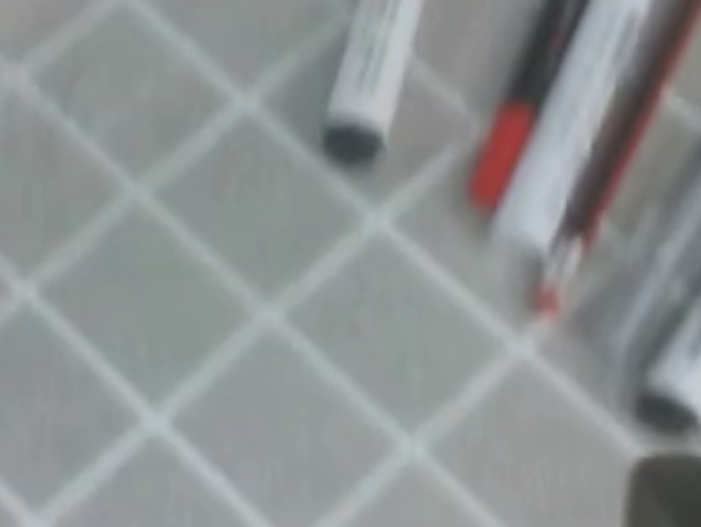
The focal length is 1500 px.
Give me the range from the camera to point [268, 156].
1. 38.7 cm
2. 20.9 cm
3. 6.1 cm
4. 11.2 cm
1. 38.7 cm
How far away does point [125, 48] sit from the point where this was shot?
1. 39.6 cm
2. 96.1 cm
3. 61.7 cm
1. 39.6 cm
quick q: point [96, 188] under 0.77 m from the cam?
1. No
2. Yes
2. Yes
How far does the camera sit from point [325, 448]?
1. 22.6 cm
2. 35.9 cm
2. 35.9 cm
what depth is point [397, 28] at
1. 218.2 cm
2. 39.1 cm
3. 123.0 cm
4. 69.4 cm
2. 39.1 cm
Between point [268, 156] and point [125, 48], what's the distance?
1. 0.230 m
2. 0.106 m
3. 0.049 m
3. 0.049 m
